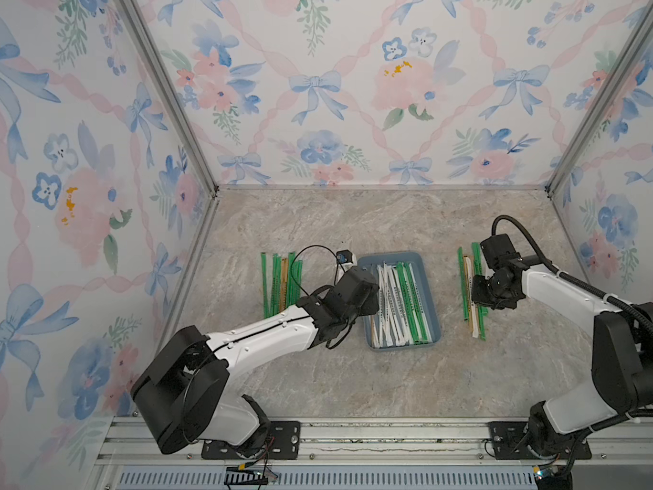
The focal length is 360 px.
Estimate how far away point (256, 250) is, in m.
1.069
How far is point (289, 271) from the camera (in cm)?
102.6
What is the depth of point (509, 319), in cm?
93.9
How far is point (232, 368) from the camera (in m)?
0.454
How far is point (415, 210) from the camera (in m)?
1.178
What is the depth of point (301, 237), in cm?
110.4
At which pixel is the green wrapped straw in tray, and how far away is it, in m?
(405, 275), 1.005 m
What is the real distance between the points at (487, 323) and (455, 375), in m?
0.171
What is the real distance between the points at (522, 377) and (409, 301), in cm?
31.8
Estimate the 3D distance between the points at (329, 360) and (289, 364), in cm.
9.6
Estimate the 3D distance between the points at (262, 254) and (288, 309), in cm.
50.4
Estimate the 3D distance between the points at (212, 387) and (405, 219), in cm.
82.4
